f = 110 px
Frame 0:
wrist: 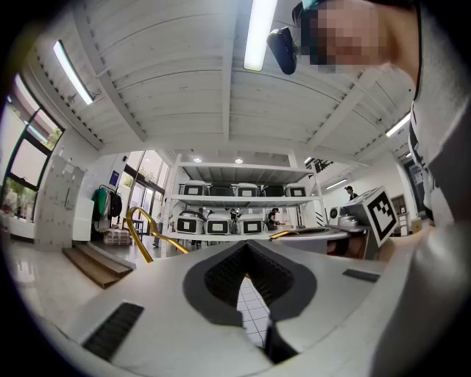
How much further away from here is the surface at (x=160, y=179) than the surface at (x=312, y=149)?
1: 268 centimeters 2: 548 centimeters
1

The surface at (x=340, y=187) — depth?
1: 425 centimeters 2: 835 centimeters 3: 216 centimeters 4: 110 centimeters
1

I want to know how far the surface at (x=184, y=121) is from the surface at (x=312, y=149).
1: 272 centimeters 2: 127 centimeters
1

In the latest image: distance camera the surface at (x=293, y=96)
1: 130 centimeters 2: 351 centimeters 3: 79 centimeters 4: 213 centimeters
1

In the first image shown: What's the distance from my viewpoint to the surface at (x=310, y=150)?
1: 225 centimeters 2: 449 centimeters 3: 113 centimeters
1

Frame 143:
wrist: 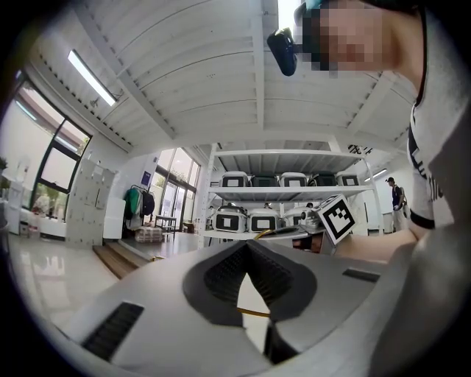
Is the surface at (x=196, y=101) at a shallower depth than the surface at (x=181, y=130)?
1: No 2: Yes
2

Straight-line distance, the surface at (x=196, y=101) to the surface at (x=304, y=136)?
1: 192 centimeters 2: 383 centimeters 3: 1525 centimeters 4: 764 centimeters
1

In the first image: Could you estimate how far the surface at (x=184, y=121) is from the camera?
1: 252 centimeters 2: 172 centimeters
2

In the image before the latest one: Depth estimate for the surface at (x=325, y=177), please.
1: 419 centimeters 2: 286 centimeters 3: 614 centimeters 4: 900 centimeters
1

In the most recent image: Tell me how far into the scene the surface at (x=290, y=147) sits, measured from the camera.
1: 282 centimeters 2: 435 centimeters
2

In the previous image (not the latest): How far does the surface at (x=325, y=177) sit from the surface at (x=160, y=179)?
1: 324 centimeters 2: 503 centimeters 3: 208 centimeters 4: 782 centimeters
4

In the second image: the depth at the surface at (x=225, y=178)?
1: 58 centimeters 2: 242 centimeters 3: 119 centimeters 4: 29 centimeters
3

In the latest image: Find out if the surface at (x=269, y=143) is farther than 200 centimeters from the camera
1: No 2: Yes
2

